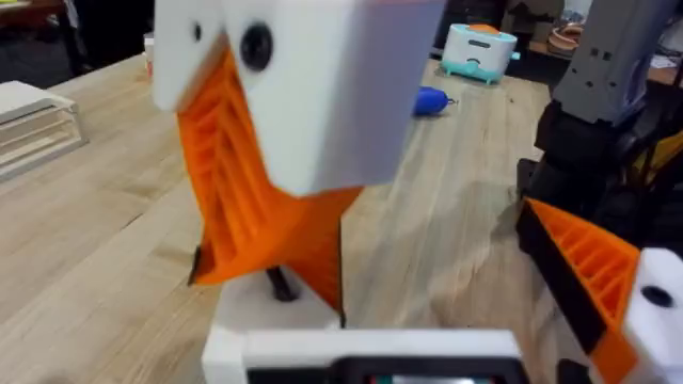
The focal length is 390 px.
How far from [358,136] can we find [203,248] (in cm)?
7.1

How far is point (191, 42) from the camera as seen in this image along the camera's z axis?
0.129m

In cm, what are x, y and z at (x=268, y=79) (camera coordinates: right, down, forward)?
(-1.7, -2.8, 9.4)

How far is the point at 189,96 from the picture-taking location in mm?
142

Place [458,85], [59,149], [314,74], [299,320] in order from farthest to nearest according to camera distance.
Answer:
[458,85] → [59,149] → [299,320] → [314,74]

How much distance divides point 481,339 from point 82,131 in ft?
1.761

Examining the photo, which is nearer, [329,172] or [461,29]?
[329,172]

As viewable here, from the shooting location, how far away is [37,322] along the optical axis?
0.295 meters

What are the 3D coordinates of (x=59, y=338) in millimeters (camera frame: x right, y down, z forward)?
(-206, 105, 287)

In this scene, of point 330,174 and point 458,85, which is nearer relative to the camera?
point 330,174

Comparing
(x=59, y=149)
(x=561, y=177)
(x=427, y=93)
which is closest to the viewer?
(x=561, y=177)

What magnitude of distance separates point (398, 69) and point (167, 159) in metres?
0.447

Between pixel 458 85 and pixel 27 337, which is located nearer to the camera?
pixel 27 337

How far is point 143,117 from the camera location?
0.551 metres

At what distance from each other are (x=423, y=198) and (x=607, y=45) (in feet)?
0.762

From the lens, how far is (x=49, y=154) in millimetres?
448

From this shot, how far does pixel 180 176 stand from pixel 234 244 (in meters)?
0.366

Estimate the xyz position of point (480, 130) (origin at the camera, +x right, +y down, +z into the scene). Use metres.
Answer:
(0.235, -0.108, 0.641)

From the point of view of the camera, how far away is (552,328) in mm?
345

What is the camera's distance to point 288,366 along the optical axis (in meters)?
0.086

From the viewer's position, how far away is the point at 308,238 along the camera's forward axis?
118 mm

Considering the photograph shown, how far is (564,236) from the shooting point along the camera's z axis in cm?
14.1

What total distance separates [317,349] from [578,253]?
10.3 cm
